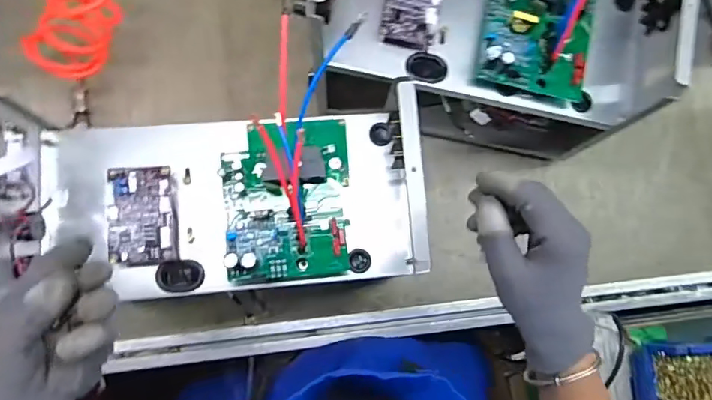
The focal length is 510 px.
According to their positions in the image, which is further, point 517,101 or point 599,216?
point 599,216

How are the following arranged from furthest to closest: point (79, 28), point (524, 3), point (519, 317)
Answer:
point (79, 28) → point (524, 3) → point (519, 317)

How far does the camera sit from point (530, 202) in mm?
352

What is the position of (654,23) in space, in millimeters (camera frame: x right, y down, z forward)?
(321, -189, 541)

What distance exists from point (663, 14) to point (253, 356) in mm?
637

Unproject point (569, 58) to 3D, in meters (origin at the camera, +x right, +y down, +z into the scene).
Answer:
(0.235, -0.155, 0.555)

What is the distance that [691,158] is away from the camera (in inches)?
29.99

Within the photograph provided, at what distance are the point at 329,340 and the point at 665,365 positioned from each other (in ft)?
1.44

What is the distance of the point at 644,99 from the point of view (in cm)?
56.1

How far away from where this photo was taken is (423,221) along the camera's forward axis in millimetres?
440

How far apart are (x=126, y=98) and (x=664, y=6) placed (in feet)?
2.19

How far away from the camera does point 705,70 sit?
2.626ft

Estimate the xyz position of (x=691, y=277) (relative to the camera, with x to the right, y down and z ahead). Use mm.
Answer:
(496, 115, 726)

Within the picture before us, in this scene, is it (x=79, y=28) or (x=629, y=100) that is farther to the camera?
(x=79, y=28)

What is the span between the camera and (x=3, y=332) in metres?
0.34

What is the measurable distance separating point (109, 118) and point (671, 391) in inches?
32.33

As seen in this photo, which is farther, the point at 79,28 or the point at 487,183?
the point at 79,28

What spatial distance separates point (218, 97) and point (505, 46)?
40.3cm

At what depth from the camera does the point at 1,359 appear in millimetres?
335

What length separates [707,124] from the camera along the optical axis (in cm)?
77.1

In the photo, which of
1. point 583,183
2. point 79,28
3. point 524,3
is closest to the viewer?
point 524,3

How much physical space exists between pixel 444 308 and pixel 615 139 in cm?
35.0

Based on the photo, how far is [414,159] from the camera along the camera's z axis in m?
0.45
